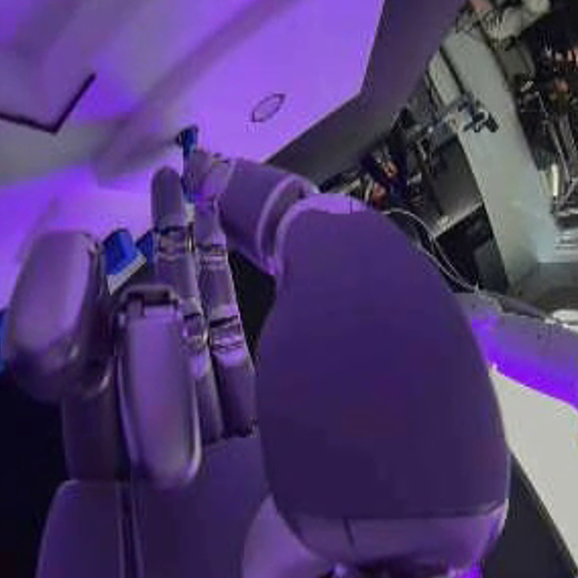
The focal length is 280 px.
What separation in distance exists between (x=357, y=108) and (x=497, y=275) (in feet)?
11.308

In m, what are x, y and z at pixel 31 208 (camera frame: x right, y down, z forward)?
(-0.110, -0.027, 0.082)

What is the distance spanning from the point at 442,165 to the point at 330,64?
1.482m

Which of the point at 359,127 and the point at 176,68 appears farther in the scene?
the point at 359,127

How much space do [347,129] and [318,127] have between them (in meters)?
0.092

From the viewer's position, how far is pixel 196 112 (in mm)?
108

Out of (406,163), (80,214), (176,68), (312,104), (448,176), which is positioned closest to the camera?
(176,68)

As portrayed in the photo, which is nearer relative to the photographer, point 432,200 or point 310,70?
point 310,70

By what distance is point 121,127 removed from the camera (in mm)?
87

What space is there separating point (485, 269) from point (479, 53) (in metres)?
1.912

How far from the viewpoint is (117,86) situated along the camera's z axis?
7.0 centimetres

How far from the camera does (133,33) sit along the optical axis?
0.057 meters

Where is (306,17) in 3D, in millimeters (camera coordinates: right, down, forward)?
(9, -96, 98)

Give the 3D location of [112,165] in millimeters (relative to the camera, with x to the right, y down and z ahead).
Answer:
(-79, -44, 102)

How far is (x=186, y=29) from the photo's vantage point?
0.069 meters

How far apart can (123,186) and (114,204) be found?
1.5cm

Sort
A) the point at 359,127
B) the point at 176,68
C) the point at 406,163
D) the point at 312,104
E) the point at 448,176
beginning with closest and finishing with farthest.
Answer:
the point at 176,68 < the point at 312,104 < the point at 359,127 < the point at 406,163 < the point at 448,176

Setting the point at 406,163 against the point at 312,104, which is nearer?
the point at 312,104

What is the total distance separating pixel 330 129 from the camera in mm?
283

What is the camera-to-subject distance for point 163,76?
0.080m

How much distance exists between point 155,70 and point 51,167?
5.1 centimetres

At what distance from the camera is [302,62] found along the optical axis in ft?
0.420

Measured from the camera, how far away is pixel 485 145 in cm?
227.7
